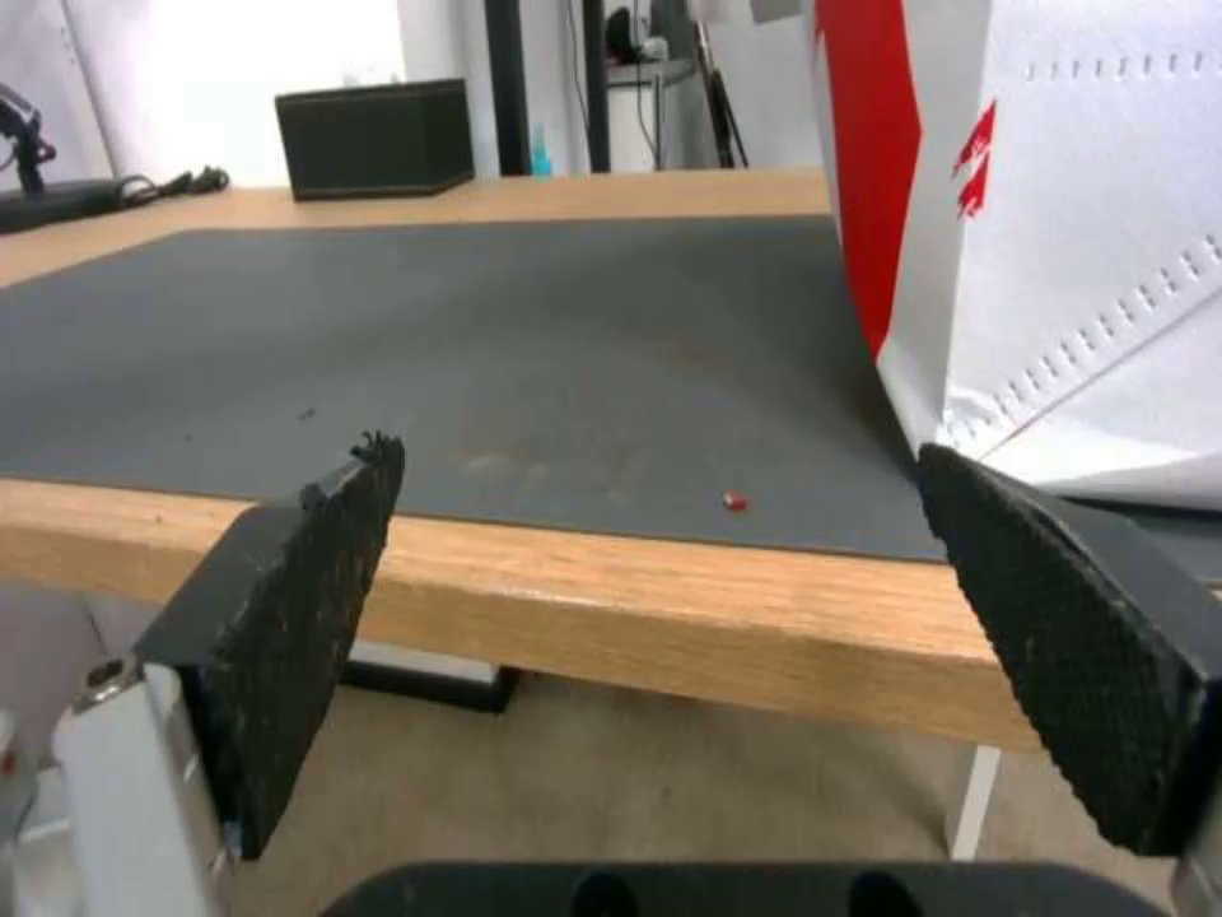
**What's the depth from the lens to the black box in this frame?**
751 millimeters

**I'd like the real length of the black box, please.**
226 millimeters

